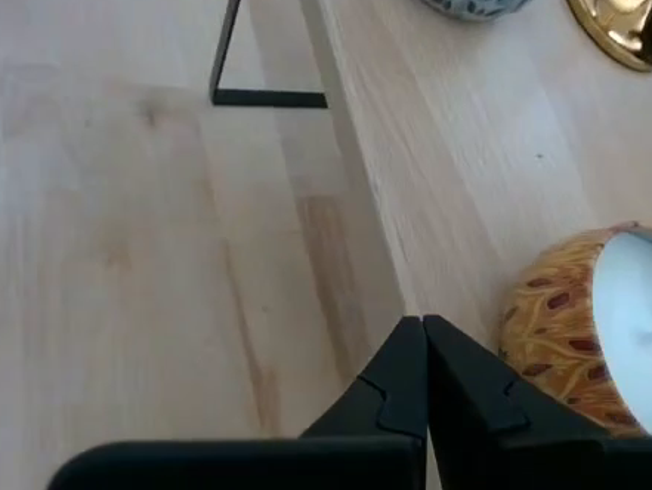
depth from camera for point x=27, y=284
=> Roughly 0.228 metres.
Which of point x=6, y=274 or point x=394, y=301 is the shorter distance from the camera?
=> Point x=394, y=301.
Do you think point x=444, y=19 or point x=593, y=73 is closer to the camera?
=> Point x=444, y=19.
